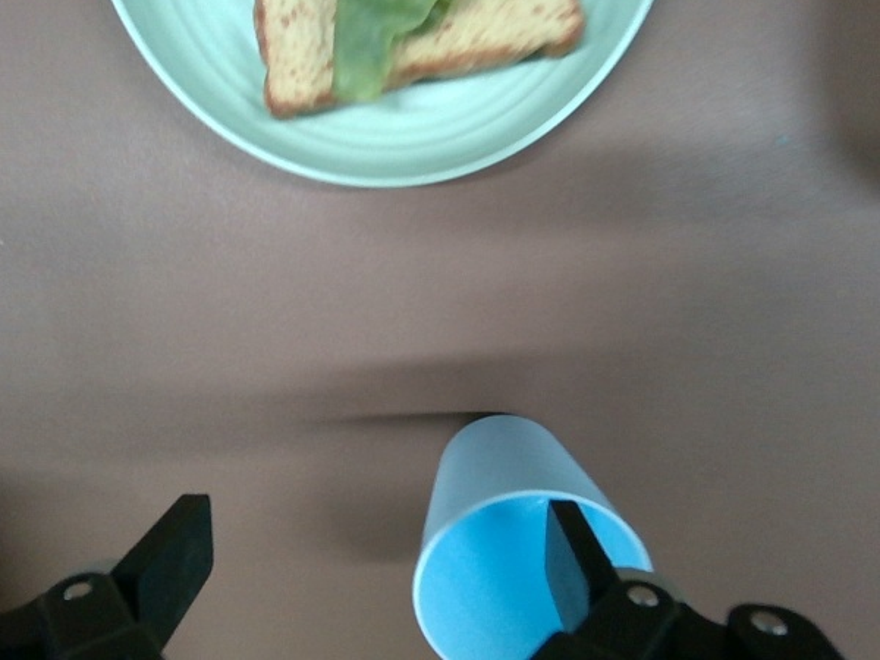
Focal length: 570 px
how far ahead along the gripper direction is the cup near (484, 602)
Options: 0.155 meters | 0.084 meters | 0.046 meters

0.046 meters

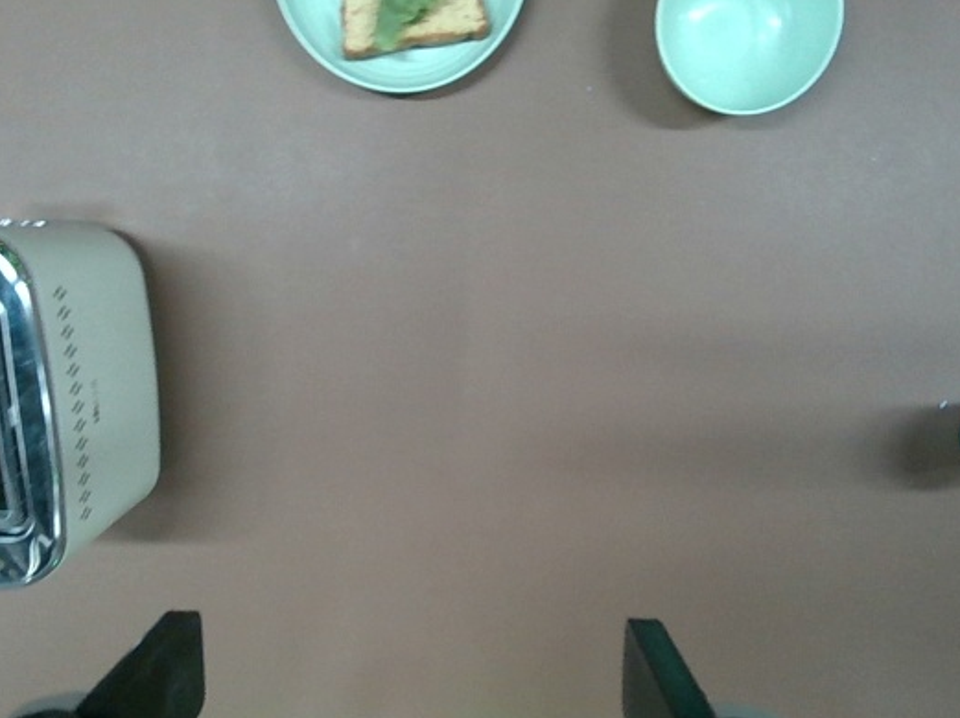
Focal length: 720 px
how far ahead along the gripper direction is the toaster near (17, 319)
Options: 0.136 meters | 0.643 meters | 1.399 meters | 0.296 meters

0.296 meters

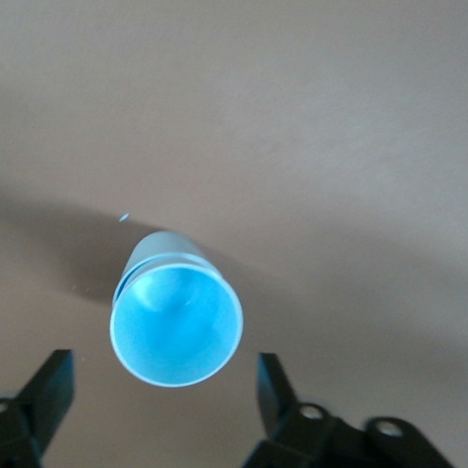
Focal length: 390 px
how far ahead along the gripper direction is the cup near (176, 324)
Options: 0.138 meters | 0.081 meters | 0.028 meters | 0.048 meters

0.138 meters

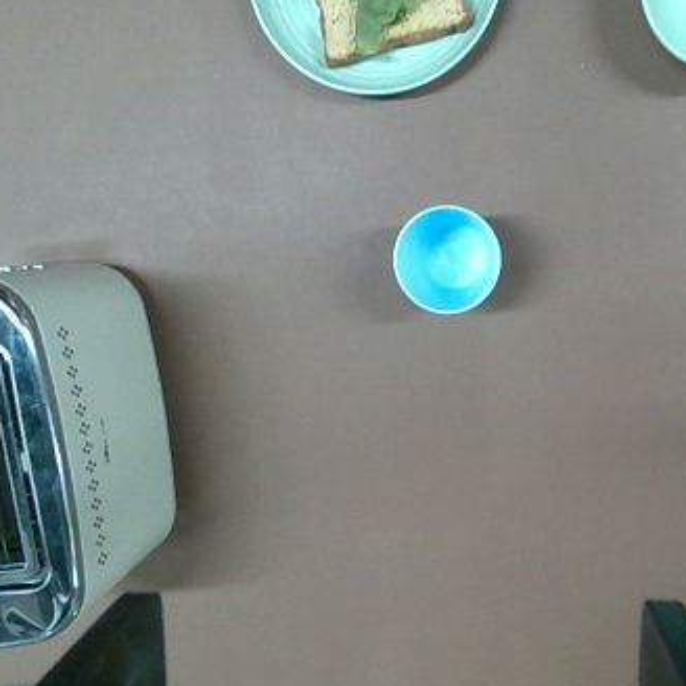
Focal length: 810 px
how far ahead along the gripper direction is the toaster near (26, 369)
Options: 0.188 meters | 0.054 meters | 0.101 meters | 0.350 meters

0.350 meters

